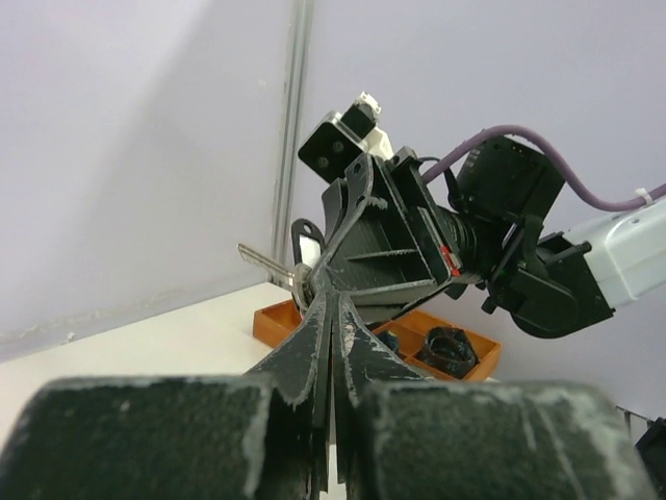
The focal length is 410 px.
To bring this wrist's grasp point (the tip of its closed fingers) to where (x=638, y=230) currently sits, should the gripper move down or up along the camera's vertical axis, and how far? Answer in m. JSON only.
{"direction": "up", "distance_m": 0.032}

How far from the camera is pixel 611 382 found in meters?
0.645

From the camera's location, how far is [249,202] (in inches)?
35.01

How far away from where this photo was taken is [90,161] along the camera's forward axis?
0.603m

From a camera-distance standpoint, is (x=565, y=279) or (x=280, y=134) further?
(x=280, y=134)

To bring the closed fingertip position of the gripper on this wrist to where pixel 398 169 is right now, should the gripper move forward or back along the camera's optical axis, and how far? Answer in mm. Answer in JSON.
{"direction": "forward", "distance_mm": 118}

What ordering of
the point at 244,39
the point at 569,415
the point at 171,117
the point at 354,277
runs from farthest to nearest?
the point at 244,39, the point at 171,117, the point at 354,277, the point at 569,415

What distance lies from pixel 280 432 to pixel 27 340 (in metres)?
0.720

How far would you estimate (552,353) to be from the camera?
68.9 centimetres

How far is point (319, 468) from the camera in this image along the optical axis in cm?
6.4

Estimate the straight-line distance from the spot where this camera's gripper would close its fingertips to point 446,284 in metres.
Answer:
0.103

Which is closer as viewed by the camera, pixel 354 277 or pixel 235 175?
pixel 354 277

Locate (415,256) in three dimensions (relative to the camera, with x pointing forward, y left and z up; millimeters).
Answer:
(236, -44, -4)

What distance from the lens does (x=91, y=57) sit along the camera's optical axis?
566mm

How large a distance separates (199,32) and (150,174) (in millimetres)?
257

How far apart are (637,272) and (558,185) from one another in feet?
0.267

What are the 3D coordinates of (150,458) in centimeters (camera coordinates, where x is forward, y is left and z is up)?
(3.0, 1.4, -1.6)

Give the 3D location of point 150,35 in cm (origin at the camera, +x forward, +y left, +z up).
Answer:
(62.5, 29.4, 33.2)

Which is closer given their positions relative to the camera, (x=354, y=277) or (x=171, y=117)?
(x=354, y=277)

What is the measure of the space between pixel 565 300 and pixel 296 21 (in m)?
0.802

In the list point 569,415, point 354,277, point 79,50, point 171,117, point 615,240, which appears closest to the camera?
point 569,415

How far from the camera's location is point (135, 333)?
2.192 feet

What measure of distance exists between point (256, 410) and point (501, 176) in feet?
0.950

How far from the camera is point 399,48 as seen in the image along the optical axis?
2.502ft

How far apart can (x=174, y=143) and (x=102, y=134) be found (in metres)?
0.122

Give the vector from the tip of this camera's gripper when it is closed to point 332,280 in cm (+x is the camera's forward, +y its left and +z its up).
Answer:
(5.0, 0.1, 0.4)

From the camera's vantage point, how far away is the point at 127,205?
0.667 meters
